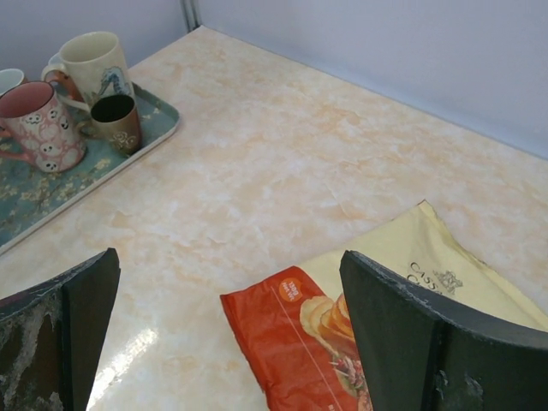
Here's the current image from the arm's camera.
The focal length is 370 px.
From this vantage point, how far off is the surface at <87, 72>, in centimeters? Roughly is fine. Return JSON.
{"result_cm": 52}
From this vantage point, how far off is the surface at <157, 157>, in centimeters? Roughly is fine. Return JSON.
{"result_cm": 59}
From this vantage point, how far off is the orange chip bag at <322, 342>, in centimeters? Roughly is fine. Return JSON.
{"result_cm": 38}
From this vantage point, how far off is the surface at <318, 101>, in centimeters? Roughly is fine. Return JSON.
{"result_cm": 66}
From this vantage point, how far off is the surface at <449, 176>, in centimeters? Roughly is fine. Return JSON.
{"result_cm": 54}
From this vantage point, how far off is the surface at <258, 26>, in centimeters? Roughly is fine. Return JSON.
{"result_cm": 77}
